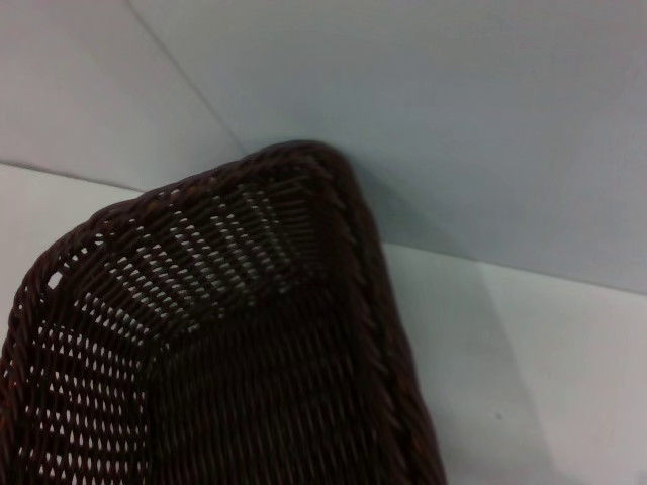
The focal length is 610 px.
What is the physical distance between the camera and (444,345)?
1.292ft

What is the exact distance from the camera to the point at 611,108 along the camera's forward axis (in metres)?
0.241

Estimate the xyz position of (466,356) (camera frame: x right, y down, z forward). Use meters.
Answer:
(0.085, 0.070, 0.384)

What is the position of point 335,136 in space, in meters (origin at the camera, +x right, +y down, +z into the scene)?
(0.003, -0.059, 0.337)

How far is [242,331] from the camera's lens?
442 millimetres

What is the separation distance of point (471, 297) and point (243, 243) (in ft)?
0.514

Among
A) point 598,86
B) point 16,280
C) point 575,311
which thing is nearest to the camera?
point 598,86

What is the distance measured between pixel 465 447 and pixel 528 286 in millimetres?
108

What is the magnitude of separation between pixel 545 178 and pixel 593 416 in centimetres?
14.1

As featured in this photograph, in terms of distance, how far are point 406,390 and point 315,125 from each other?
5.93 inches

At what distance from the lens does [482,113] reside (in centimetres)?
27.3

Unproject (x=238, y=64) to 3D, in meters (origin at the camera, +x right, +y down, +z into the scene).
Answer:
(-0.047, -0.092, 0.313)

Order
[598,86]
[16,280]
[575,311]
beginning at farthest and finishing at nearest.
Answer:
1. [16,280]
2. [575,311]
3. [598,86]

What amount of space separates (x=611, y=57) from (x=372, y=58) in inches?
3.78

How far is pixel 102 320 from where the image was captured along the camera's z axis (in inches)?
17.04

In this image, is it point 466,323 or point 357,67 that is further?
point 466,323

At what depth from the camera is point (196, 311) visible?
456mm

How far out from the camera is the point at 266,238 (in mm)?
415

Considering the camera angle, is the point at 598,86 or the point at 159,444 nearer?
the point at 598,86

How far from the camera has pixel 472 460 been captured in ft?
1.160

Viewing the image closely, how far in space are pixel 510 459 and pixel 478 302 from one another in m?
0.098

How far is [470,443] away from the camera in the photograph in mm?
359

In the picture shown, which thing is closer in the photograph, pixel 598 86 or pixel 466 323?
pixel 598 86
